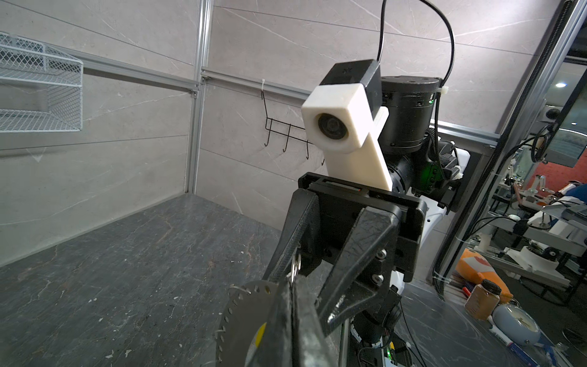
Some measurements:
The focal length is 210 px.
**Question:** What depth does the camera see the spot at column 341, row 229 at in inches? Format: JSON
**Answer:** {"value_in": 6}

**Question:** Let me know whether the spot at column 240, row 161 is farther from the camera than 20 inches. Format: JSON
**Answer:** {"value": true}

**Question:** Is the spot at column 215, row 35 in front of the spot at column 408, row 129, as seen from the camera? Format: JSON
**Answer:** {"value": false}

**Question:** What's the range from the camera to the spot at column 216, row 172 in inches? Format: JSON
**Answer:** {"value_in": 36}

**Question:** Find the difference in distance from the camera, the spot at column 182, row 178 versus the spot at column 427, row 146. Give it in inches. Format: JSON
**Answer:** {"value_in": 26}

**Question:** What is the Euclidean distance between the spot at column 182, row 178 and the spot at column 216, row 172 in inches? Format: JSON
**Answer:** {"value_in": 6}

